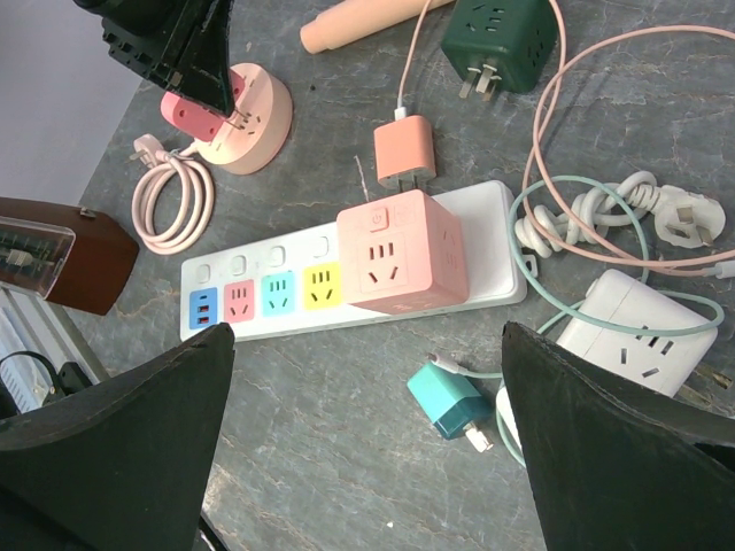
Operator: In this photo, does pixel <527, 196> lie less than 72 cm from the point the shot was taken from?
Robot: yes
Operator: In this photo, does pixel <25, 141> lie less than 40 cm from the point the shot was taken from?
Robot: no
Operator: In this photo, does pixel <668, 272> lie less than 60 cm from the point the shot was taken from?
Robot: yes
Operator: In this photo, does pixel <616, 227> lie less than 58 cm from the point the shot was taken from?
Robot: yes
Operator: In this photo, does pixel <271, 165> lie less than 70 cm from the point the shot was taken from?
Robot: yes
Operator: In this photo, does pixel <25, 210> lie less than 86 cm from the point the shot was taken from?
Robot: yes
